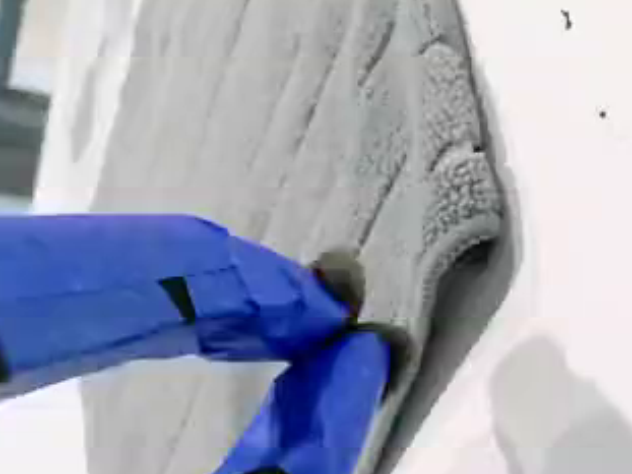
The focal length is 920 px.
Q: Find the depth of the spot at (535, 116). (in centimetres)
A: 15.5 cm
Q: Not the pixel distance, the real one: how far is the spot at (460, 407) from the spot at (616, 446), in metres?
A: 0.041 m
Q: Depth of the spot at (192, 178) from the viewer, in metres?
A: 0.329 m
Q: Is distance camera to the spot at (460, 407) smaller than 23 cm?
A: yes
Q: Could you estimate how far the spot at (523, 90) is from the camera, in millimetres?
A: 160 mm
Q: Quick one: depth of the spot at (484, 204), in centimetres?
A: 15.8 cm
